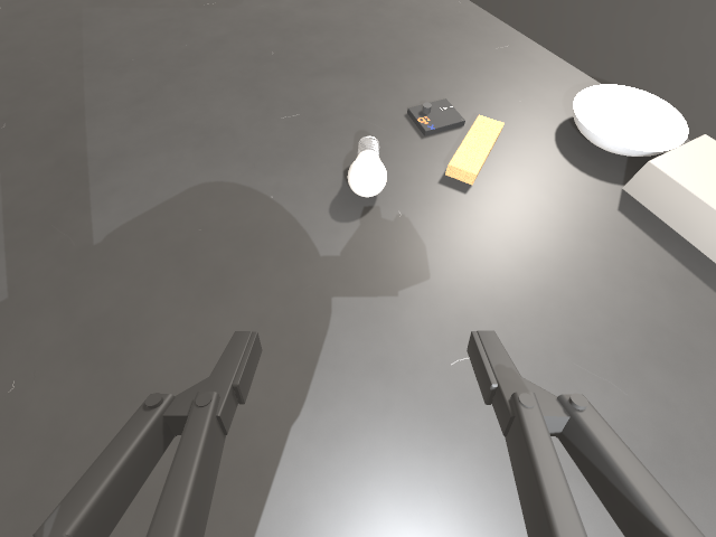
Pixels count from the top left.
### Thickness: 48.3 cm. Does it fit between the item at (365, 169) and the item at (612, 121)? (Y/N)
N

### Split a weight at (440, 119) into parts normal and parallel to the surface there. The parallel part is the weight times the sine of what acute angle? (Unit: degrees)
approx. 0°

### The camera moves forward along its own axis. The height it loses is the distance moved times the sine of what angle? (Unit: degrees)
approx. 60°

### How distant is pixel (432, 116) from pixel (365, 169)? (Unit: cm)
approx. 16.8 cm

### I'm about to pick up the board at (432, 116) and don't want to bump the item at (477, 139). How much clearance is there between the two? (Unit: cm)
approx. 1.3 cm

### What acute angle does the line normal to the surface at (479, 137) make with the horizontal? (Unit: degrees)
approx. 90°

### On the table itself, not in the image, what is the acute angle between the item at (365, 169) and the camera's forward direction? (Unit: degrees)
approx. 2°

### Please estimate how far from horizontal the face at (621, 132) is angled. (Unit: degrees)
approx. 0°

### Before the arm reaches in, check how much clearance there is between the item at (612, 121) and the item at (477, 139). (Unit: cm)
approx. 8.5 cm

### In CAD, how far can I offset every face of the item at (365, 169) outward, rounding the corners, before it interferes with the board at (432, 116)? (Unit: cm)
approx. 7.8 cm

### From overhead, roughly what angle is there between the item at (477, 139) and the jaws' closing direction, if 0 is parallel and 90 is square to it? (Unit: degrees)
approx. 61°

